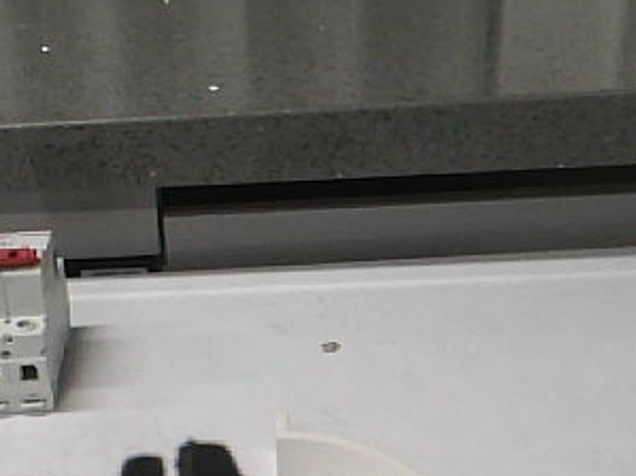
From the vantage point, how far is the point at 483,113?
55.6 cm

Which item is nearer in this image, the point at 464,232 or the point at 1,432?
the point at 1,432

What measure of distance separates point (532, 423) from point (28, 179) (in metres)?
0.280

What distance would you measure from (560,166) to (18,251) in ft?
0.941

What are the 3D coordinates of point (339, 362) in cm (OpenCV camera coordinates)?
(1.0, 5.9, 50.7)

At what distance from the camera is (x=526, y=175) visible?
596mm

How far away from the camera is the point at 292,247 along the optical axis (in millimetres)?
600

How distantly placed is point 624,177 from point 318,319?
0.193 meters

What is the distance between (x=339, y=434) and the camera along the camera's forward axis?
1.496 ft

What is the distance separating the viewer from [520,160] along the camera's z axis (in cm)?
57.0

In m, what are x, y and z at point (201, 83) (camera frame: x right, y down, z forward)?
(-0.066, -0.088, 0.596)

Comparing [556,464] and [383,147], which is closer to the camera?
[556,464]

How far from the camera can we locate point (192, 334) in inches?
20.89

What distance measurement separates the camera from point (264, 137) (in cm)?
55.0

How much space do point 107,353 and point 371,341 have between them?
131 mm

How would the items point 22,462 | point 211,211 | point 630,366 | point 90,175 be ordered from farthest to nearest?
1. point 211,211
2. point 90,175
3. point 630,366
4. point 22,462

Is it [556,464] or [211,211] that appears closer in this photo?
[556,464]

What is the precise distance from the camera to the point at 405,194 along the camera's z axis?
0.599 m

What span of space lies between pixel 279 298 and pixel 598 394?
0.166 metres

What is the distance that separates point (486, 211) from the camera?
0.601 metres

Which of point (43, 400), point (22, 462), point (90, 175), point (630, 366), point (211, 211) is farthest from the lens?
point (211, 211)

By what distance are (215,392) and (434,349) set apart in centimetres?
11.0

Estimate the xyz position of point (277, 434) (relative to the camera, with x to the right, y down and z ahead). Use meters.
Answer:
(-0.016, 0.079, 0.423)
